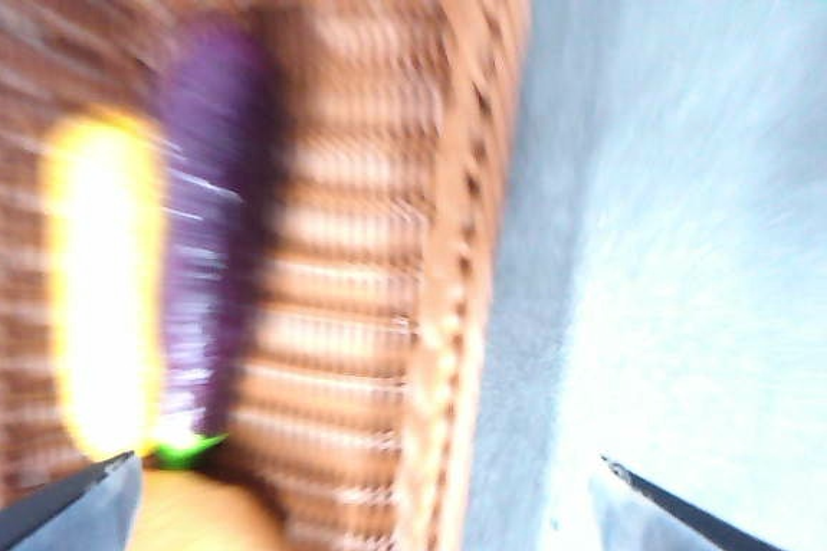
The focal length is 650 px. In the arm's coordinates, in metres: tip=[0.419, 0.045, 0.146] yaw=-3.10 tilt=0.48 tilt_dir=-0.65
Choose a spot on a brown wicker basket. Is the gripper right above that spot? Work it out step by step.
Brown wicker basket: at (355, 410)
Going straight down, the gripper lands at: (507, 402)
Error right in the picture ≈ -0.057 m
Error up in the picture ≈ -0.006 m
Picture right, in the arm's axes = (cos(yaw), sin(yaw)) = (cos(-3.10), sin(-3.10)) = (-0.999, -0.042)
Picture up, in the arm's axes = (-sin(yaw), cos(yaw)) = (0.042, -0.999)
Move = error right × picture right + error up × picture up = -0.057 × (-0.999, -0.042) + (-0.006) × (0.042, -0.999) = (0.057, 0.008) m
Goal = tip + move = (0.419, 0.045) + (0.057, 0.008) = (0.476, 0.053) m
Length of the move = √(0.057² + 0.008²) = 0.058 m
Lined up (within 0.02 m)? 0.058 ≥ 0.02, so no
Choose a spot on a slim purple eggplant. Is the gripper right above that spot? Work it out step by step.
Slim purple eggplant: at (217, 99)
Going straight down, the gripper lands at: (507, 402)
Error right in the picture ≈ -0.080 m
Error up in the picture ≈ 0.099 m
Picture right, in the arm's axes = (cos(yaw), sin(yaw)) = (cos(-3.10), sin(-3.10)) = (-0.999, -0.042)
Picture up, in the arm's axes = (-sin(yaw), cos(yaw)) = (0.042, -0.999)
Move = error right × picture right + error up × picture up = -0.080 × (-0.999, -0.042) + 0.099 × (0.042, -0.999) = (0.084, -0.096) m
Goal = tip + move = (0.419, 0.045) + (0.084, -0.096) = (0.503, -0.051) m
Length of the move = √(0.084² + (-0.096)²) = 0.128 m
Lined up (within 0.02 m)? 0.128 ≥ 0.02, so no
